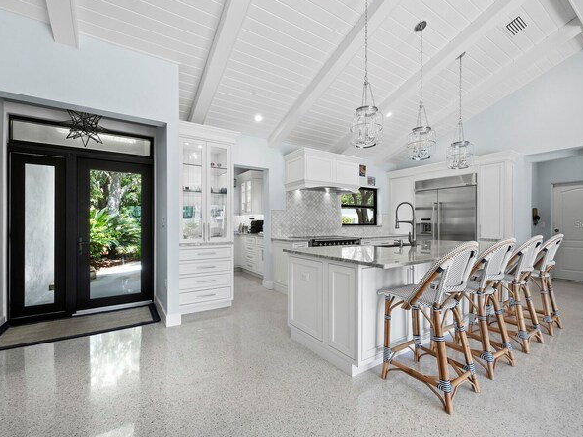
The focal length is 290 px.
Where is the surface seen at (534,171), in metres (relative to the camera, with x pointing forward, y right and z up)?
(5.95, 5.10, 0.97)

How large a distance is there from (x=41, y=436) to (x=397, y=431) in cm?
198

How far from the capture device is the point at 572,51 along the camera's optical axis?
446cm

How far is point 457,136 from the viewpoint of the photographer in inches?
233

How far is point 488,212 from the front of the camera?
5.09 m

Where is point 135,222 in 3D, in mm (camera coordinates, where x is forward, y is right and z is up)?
(4074, -2185, -68)

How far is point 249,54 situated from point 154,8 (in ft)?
3.46

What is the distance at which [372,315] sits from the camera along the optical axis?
7.25ft

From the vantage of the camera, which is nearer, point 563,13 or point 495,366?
point 495,366

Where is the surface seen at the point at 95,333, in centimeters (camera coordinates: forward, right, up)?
(304, -206, -121)

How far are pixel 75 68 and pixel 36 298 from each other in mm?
2669

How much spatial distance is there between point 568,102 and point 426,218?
282 cm

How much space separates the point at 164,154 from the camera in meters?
3.42

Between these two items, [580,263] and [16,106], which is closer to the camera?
[16,106]

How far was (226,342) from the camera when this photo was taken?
284 centimetres

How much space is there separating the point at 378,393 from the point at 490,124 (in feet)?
18.5

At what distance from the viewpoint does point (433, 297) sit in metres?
1.92

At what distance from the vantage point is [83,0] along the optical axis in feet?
8.53

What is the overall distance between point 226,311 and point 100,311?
5.29 feet

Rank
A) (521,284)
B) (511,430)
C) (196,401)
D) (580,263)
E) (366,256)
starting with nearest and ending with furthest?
1. (511,430)
2. (196,401)
3. (366,256)
4. (521,284)
5. (580,263)

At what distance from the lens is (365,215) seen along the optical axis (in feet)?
21.8

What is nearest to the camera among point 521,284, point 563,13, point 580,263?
point 521,284

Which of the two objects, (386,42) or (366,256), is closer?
(366,256)
